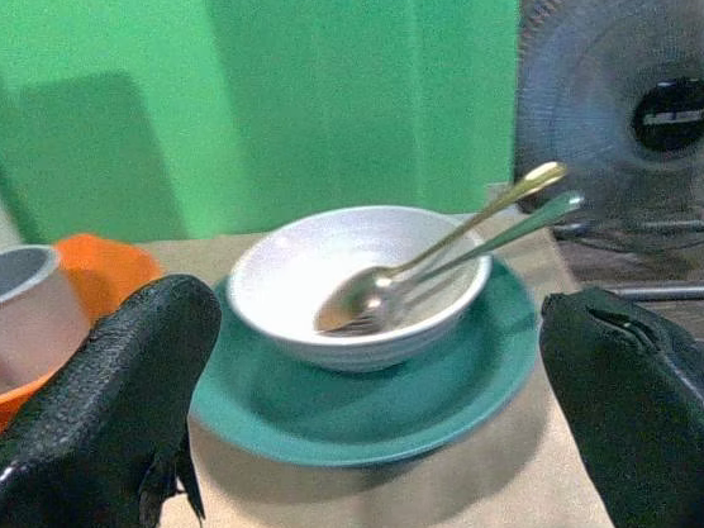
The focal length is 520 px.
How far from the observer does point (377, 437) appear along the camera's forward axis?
0.266 meters

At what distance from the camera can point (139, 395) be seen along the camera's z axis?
0.067m

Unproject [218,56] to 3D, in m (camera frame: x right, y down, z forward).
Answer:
(-0.114, -0.177, 0.438)

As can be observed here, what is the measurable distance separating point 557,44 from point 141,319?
2.459 feet

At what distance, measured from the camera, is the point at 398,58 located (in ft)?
1.413

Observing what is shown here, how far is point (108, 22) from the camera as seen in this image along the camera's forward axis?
1.412ft

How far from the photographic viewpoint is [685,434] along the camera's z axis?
64 millimetres

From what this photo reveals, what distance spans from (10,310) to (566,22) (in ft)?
2.318

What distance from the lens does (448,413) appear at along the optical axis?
0.869 ft

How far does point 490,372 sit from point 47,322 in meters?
0.277

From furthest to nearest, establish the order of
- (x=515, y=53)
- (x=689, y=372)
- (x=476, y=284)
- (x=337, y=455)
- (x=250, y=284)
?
(x=515, y=53), (x=250, y=284), (x=476, y=284), (x=337, y=455), (x=689, y=372)

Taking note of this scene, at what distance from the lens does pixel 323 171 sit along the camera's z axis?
1.592 ft

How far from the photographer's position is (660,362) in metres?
0.070

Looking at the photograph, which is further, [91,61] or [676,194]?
[676,194]

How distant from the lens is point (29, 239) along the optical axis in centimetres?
54.3

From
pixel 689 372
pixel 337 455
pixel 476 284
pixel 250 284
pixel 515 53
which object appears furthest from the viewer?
pixel 515 53

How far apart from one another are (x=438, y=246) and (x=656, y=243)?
0.675 metres

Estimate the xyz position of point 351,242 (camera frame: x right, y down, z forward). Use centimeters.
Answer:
(-0.1, -1.6, 38.3)

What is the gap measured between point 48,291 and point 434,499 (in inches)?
10.55

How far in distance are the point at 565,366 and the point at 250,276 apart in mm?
262

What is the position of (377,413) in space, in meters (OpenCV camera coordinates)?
(0.014, 0.083, 0.290)

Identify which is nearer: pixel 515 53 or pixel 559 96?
pixel 515 53

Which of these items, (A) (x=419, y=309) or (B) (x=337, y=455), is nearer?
(B) (x=337, y=455)
